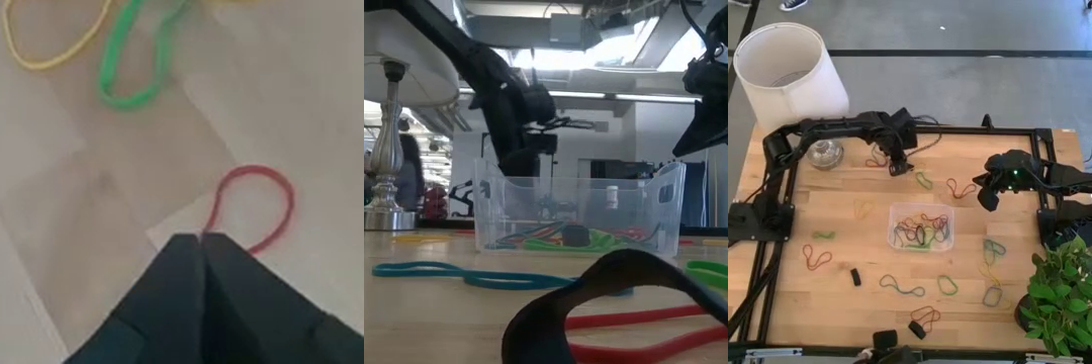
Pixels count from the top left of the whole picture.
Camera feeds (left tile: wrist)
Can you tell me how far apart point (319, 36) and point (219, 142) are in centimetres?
6.9

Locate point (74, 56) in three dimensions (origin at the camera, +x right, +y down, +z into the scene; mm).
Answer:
(-51, -58, 293)

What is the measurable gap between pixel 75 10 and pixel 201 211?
123mm

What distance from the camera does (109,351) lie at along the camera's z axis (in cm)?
6.8

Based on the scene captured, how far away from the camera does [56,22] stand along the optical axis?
303mm

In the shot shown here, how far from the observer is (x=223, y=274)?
0.091 m

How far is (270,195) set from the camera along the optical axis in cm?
25.4

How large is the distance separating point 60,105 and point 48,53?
1.21 inches

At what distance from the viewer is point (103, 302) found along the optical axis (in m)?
0.239

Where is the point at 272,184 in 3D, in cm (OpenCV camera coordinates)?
(3.5, 0.1, 25.6)

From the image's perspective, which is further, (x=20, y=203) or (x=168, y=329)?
(x=20, y=203)

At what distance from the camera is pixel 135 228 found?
0.826ft

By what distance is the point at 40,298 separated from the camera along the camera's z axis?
0.242m

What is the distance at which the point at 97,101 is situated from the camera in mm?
281

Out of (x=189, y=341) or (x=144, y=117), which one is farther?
(x=144, y=117)

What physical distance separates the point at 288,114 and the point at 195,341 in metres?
0.207

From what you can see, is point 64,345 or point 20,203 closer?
point 64,345
